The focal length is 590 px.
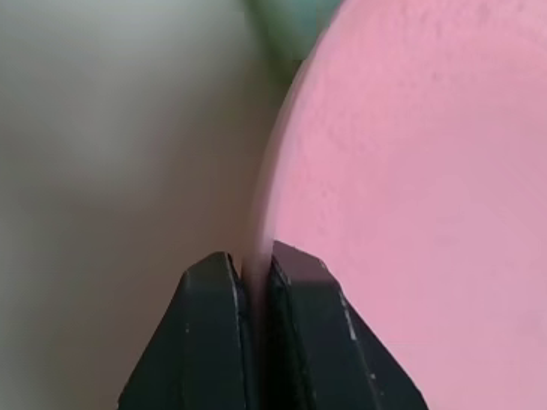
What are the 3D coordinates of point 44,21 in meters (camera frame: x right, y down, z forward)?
(-0.060, -0.049, 0.150)

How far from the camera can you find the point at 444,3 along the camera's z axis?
0.486ft

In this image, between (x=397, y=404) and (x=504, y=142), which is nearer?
(x=397, y=404)

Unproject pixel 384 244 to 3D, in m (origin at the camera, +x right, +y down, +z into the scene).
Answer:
(0.024, 0.009, 0.134)

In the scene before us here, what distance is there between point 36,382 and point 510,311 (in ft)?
0.373

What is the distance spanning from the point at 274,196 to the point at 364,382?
0.102 ft

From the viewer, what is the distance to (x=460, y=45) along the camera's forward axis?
15.5 cm

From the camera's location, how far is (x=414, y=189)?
0.142m

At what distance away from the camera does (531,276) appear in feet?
0.527

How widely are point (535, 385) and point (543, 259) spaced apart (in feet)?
0.107

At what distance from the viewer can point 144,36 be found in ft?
0.547

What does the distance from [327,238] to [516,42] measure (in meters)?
0.086

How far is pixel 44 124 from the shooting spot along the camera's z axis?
5.52 inches

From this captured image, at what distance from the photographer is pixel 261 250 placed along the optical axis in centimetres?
8.5

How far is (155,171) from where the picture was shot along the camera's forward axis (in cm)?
15.3

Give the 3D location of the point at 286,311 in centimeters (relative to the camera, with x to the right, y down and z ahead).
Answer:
(0.2, 1.3, 7.4)

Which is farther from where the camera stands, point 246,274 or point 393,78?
point 393,78

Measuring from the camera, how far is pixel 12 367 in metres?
0.116

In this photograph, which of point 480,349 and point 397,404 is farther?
point 480,349

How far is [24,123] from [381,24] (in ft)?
0.281
